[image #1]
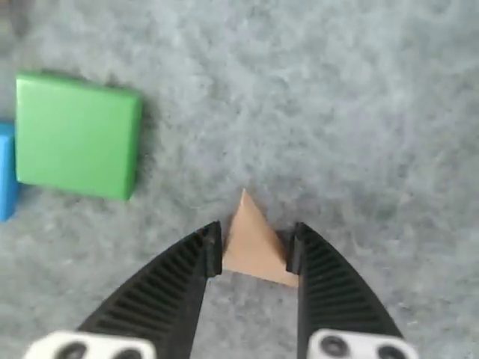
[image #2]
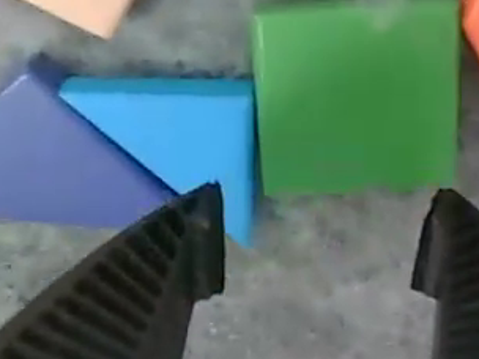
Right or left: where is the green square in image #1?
left
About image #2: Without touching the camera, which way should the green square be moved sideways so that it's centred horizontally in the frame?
left
